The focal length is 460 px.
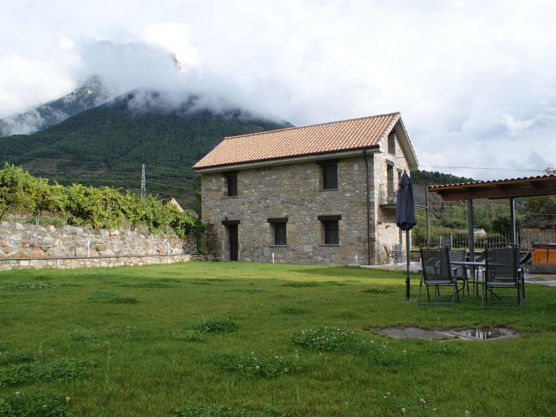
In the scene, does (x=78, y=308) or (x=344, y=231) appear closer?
(x=78, y=308)

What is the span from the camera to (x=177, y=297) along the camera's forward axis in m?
8.05

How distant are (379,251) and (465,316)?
548 inches

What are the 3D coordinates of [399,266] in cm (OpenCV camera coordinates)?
(492, 236, 1849)

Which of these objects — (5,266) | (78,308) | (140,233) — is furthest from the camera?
(140,233)

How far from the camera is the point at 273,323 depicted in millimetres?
5543

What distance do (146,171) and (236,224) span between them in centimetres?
3292

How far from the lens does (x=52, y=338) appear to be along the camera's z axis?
180 inches

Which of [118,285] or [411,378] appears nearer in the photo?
[411,378]

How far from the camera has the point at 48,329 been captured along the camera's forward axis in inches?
201

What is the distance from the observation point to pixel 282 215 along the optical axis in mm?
21875

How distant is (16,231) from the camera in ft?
46.5

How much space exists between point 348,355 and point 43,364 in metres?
2.50

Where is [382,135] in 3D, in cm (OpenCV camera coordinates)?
(463, -324, 2016)

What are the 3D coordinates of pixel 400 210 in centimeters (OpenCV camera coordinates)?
(223, 4, 830)

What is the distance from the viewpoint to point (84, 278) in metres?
11.7

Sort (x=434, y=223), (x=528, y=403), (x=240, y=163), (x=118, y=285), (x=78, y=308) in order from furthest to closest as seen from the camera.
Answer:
(x=434, y=223) > (x=240, y=163) > (x=118, y=285) > (x=78, y=308) > (x=528, y=403)

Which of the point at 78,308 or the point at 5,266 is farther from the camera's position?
the point at 5,266

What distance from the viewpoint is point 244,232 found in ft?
75.8

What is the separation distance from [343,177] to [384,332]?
15.6 metres

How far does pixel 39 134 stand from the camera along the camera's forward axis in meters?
57.1

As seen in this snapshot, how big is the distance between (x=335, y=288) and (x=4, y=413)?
311 inches

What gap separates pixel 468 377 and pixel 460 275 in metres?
5.67
